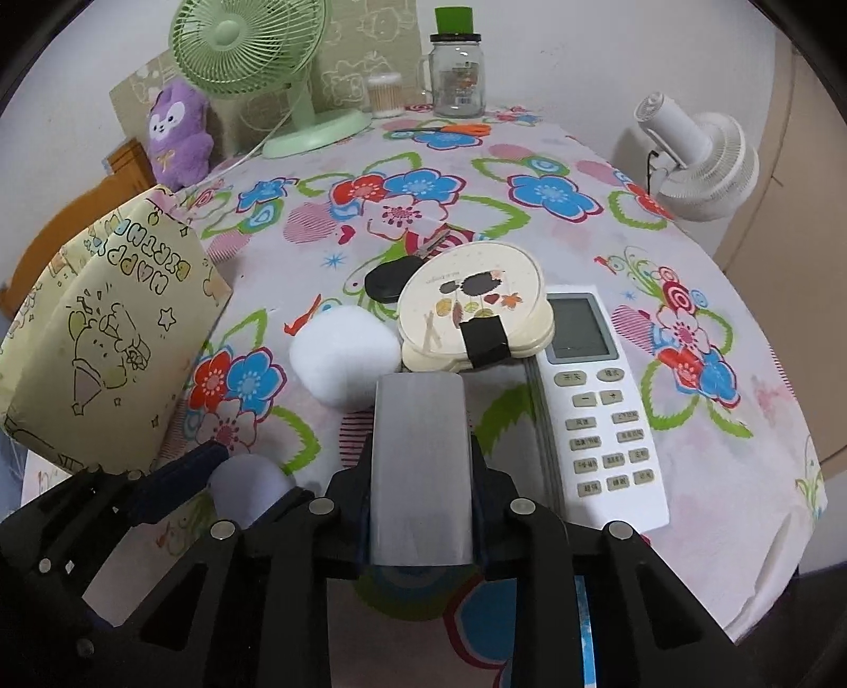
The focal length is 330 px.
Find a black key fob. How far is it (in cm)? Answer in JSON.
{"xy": [388, 280], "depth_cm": 18.4}
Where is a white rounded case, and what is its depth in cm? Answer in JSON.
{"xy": [343, 355], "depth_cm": 13.9}
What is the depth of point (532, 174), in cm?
25.5
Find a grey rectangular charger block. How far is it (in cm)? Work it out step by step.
Location: (422, 467)
Endpoints: (371, 470), (471, 468)
Span in pixels = √((471 − 371)² + (470 − 468)²) = 100 px
Real span ≈ 2.7 cm
Depth = focal length × real span / span in pixels = 330 × 2.7 / 100 = 8.9 cm
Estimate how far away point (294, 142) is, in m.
0.350
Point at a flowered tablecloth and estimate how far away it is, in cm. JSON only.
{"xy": [530, 157], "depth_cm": 27.8}
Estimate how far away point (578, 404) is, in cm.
11.4
